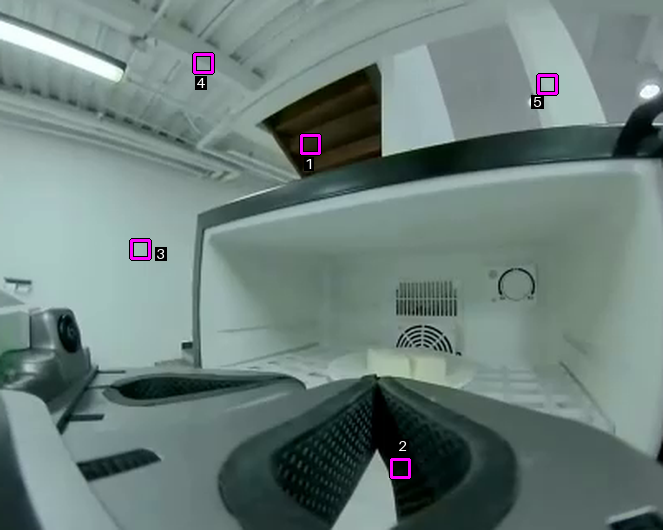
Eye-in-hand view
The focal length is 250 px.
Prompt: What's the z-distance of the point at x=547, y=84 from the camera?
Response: 0.77 metres.

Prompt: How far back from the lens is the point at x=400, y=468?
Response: 0.08 metres.

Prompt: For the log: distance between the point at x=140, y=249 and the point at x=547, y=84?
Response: 4.48 metres.

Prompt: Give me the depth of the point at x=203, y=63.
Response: 1.87 metres.

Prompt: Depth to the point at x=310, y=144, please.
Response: 2.99 metres.

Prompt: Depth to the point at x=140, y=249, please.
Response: 3.18 metres.

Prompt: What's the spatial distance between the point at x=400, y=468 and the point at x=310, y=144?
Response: 3.34 metres.

